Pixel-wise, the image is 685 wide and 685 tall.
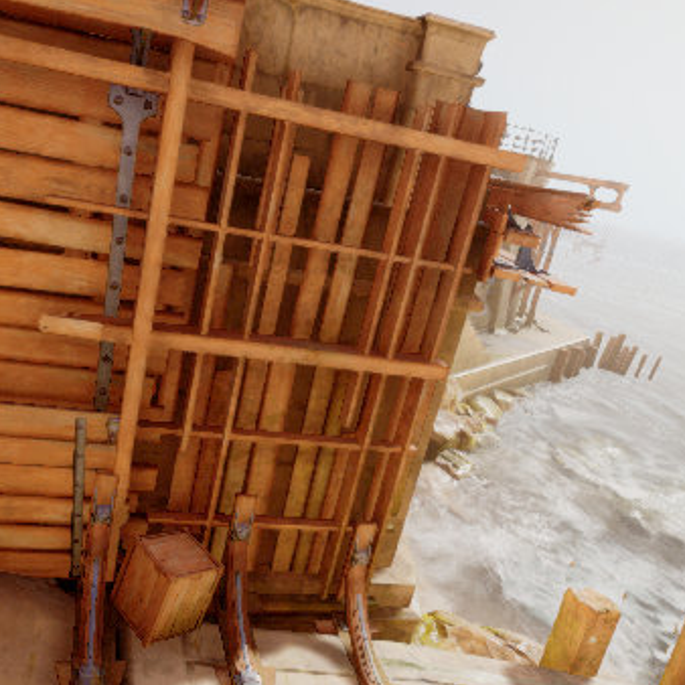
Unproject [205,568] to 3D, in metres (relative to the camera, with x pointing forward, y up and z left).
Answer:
(5.19, -1.85, 1.14)

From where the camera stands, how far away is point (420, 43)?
5387mm

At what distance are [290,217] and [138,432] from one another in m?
2.23

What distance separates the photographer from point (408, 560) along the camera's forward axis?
23.8ft

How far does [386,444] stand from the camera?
617cm

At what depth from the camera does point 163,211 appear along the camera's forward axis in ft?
15.1

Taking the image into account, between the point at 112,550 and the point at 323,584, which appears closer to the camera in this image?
the point at 112,550

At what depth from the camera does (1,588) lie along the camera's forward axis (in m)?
4.86

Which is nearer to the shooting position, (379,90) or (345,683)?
(379,90)

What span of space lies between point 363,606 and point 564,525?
11670mm

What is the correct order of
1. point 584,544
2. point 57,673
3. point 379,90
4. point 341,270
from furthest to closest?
1. point 584,544
2. point 341,270
3. point 379,90
4. point 57,673

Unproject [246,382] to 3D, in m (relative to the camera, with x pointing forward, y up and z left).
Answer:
(5.64, -0.35, 0.87)

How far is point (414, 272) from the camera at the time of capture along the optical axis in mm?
5578

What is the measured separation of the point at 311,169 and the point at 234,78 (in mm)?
949

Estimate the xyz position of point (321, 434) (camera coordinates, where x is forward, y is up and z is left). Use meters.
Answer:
(6.20, -0.88, 0.24)

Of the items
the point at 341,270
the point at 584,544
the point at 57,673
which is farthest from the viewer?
the point at 584,544

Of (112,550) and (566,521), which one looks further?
(566,521)

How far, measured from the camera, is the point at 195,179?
16.2 ft

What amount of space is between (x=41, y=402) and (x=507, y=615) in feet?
32.1

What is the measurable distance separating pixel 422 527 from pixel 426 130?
398 inches

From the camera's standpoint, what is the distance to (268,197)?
5.05 m

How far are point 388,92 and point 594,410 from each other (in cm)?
2646

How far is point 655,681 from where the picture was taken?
1175 centimetres
